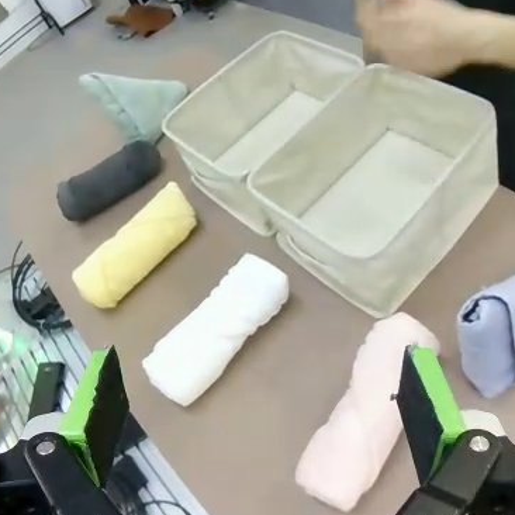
- If the camera turned away from the pink towel at column 345, row 455 by mistake, from which edge of the view would the pink towel at column 345, row 455 leave, left or right?
- right
- If this photo were flipped horizontally, which side would the pink towel at column 345, row 455 be on, right or left?
- left
- Does moving the blue towel at column 508, row 322 to the image centre require increasing its x-coordinate?
- no
